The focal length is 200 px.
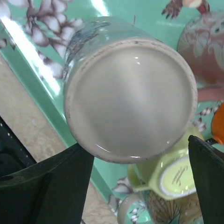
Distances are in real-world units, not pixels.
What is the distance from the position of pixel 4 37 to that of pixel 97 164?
0.186 meters

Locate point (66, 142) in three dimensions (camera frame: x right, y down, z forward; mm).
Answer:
(-56, 39, 267)

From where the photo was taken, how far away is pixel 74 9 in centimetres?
21.0

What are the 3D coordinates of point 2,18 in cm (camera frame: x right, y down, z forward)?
(-10.1, -8.8, 20.6)

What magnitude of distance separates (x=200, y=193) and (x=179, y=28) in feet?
0.615

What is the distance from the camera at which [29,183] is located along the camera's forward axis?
7.5 centimetres

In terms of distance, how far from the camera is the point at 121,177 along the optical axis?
1.019ft

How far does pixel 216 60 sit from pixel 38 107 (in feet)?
0.615

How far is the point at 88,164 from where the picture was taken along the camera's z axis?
5.09 inches

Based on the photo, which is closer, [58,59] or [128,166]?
[58,59]

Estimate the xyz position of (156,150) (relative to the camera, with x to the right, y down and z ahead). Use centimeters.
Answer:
(2.5, 2.2, 11.0)

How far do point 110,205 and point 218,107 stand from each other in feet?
0.728

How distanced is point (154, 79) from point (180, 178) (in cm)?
12.0

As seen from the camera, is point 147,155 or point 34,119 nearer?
point 147,155

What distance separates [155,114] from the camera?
10.1 cm

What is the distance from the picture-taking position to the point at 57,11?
209 mm

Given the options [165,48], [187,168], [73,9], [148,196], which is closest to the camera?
[165,48]

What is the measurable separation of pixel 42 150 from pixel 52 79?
0.097m

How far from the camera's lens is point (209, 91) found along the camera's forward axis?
17.0 cm

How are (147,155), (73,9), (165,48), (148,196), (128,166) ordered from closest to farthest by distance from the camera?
(165,48) < (147,155) < (73,9) < (148,196) < (128,166)

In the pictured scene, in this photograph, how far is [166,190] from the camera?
17.7 cm

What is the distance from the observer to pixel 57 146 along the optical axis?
0.276 meters
